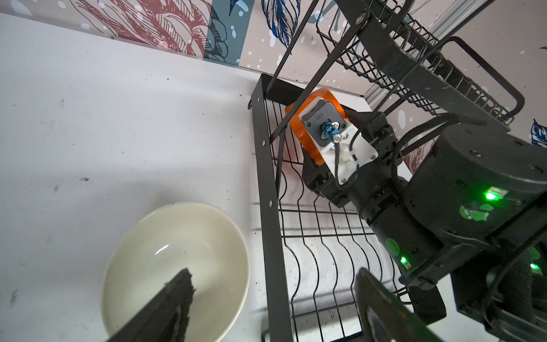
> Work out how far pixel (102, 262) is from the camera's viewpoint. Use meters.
0.198 meters.
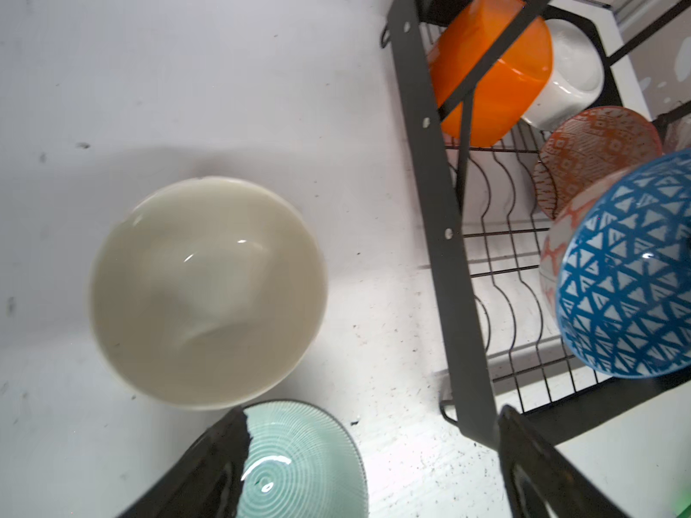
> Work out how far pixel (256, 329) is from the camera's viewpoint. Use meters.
0.223 meters.
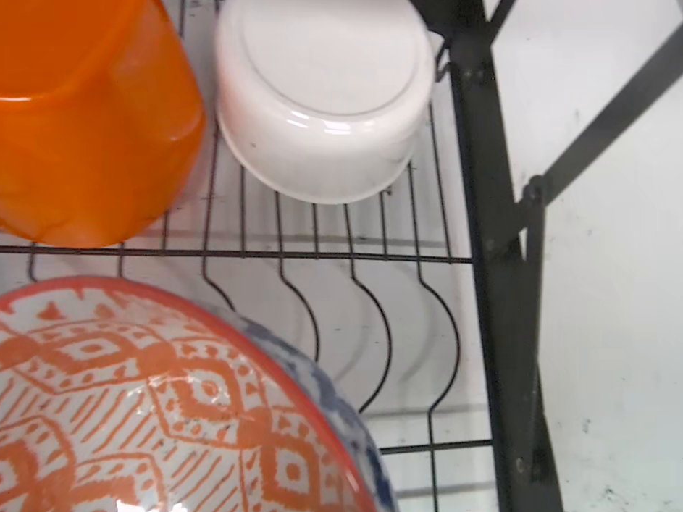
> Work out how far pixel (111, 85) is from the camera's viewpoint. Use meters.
0.184 meters.
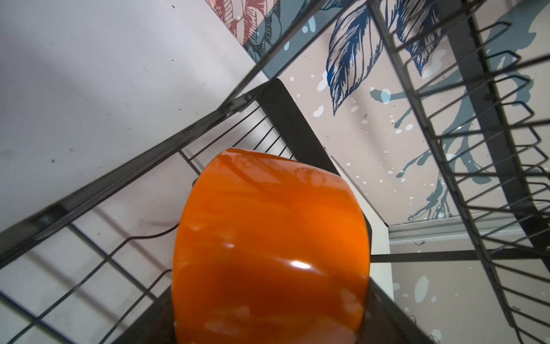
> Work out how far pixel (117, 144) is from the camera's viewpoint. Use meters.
0.173 meters.
